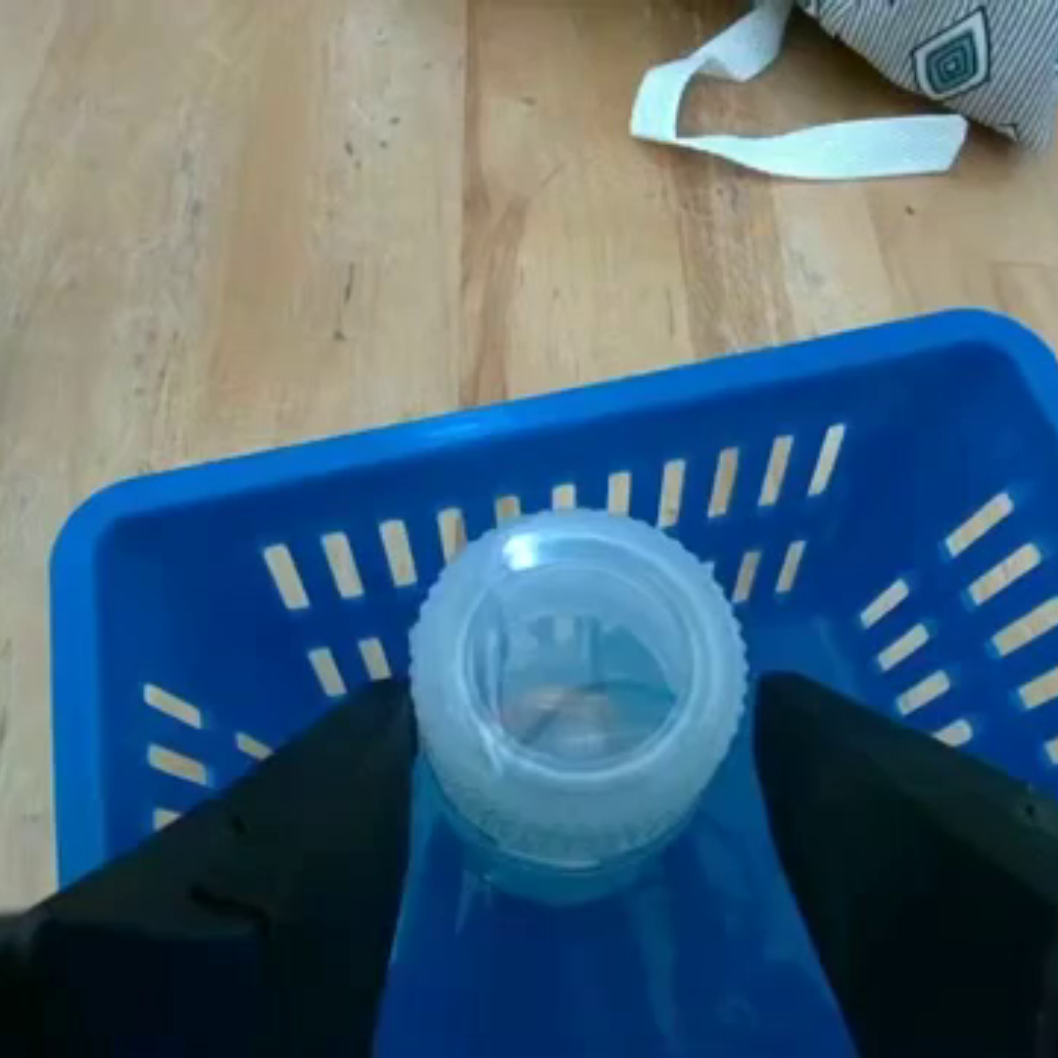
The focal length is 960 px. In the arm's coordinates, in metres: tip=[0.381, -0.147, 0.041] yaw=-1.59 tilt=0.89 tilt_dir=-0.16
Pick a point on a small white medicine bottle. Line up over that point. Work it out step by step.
Small white medicine bottle: at (580, 683)
Spot straight below the gripper: (586, 705)
Gap right in the image ≈ -0.003 m
Gap up in the image ≈ -0.002 m
Image right, in the arm's axes = (cos(yaw), sin(yaw)) = (cos(-1.59), sin(-1.59)) = (-0.019, -1.000)
Image up, in the arm's axes = (-sin(yaw), cos(yaw)) = (1.000, -0.019)
Move = gap right × image right + gap up × image up = -0.003 × (-0.019, -1.000) + (-0.002) × (1.000, -0.019) = (-0.002, 0.003) m
Target = tip + move = (0.381, -0.147) + (-0.002, 0.003) = (0.379, -0.144) m
Length of the move = √((-0.002)² + 0.003²) = 0.004 m
Lined up already (within 0.02 m)? 0.004 < 0.02, so yes
